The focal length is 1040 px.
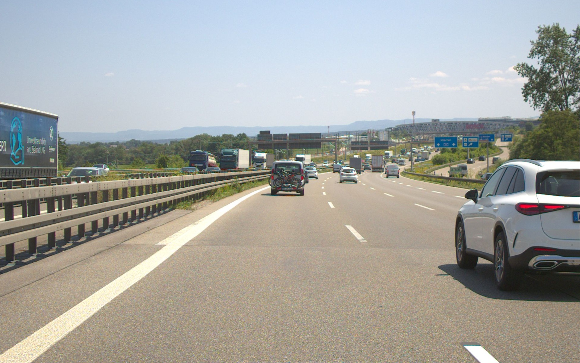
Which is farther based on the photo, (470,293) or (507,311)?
(470,293)

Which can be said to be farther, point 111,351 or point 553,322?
point 553,322

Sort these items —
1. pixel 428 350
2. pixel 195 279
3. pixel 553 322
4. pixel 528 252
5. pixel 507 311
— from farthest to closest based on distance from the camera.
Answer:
pixel 195 279, pixel 528 252, pixel 507 311, pixel 553 322, pixel 428 350

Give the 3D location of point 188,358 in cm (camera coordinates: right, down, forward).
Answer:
(-80, 143, 825)

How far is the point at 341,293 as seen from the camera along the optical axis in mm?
12375

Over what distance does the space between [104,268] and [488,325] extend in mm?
6747

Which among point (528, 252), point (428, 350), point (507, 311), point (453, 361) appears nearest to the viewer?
point (453, 361)

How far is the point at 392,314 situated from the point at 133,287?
3.61 metres

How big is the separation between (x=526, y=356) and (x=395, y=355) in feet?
3.57

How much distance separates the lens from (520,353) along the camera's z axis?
28.0 ft

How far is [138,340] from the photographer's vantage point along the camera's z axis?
29.4 feet

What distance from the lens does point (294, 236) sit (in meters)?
22.1

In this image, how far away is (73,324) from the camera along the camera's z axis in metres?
9.84

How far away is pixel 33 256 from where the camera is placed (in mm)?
16658

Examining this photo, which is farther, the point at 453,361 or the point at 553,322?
the point at 553,322

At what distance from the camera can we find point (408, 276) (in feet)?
47.1

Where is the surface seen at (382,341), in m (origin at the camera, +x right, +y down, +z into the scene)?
(0.83, 1.42, 9.11)

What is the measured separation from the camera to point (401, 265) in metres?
16.0

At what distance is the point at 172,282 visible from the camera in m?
13.3

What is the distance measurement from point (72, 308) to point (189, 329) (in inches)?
72.5

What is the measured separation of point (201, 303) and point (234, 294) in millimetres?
859

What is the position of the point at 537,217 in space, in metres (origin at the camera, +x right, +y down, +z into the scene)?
(2.77, 0.43, 11.46)

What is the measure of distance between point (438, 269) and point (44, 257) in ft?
20.4
